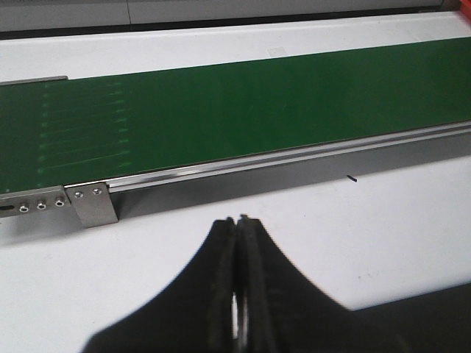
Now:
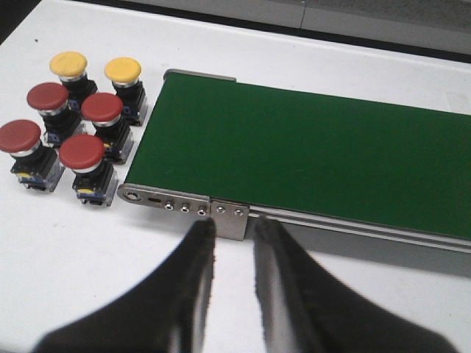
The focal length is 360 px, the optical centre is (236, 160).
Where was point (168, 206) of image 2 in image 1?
[23, 208]
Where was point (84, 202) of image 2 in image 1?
out of view
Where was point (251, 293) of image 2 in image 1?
[138, 262]
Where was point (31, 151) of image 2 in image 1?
out of view
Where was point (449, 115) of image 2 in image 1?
[263, 62]
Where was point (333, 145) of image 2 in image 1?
[173, 109]
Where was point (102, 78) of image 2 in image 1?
out of view
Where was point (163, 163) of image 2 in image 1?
[6, 170]
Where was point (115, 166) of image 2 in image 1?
out of view
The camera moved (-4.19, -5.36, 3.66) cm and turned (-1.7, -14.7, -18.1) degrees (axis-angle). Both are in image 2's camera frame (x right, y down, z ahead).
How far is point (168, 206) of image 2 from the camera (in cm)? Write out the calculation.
Same point in image 1: (23, 208)
Lens distortion: small
Without the rotation = (23, 208) rotated by (1.7, 14.7, 18.1) degrees = (130, 145)
Shift in y = 145 - 206 = -61 px
Pixels from centre = 145 - 160 = -15 px
Depth = (focal length * move down - pixels from centre * move ahead) / shift = (360 * (-5.36) - (-15) * 3.66) / (-61) = (-1929.6 - (-54.9)) / (-61) = -1874.7 / (-61) = 30.7 cm
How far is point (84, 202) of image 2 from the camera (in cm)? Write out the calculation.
Same point in image 1: out of view, so can't triangulate
Depth by eye ~ 37.0 cm
